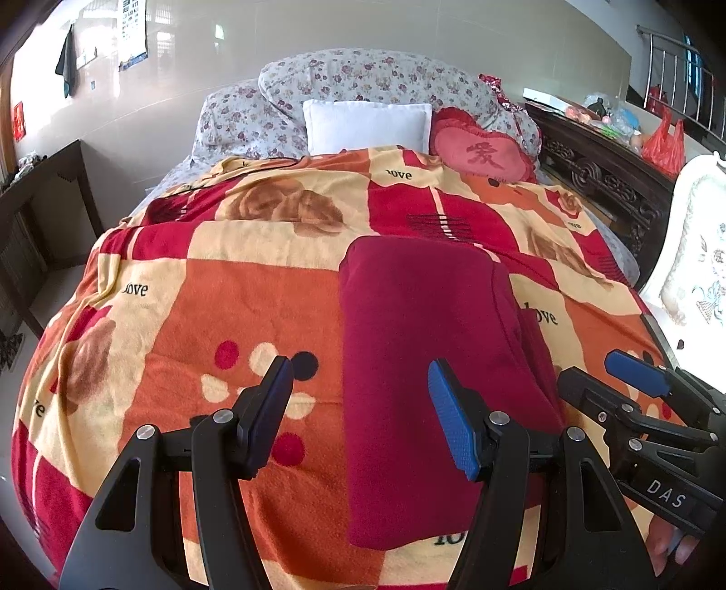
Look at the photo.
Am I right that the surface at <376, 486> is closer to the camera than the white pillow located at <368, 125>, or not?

Yep.

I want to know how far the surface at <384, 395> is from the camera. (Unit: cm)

It's about 17.4 cm away.

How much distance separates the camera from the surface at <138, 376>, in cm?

21.5 cm.

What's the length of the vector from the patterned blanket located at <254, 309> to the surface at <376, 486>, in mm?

223 mm

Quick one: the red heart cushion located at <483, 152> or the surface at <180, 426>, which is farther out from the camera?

the red heart cushion located at <483, 152>

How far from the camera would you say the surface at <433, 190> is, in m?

0.498 m.

